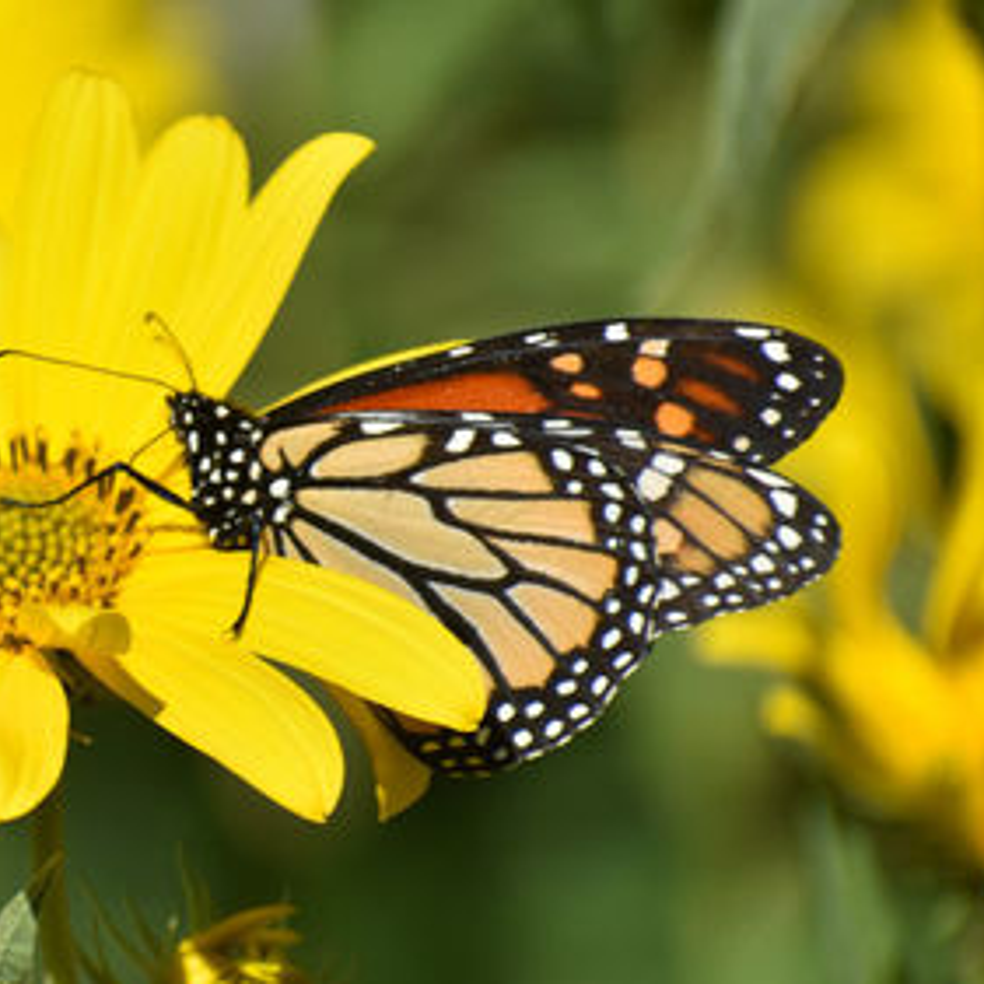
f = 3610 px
> What size is the monarch butterfly along its longest edge?
It measures roughly 61 millimetres.
> Compute the depth of the flower center disc in camera coordinates.
I'd estimate 323 millimetres.
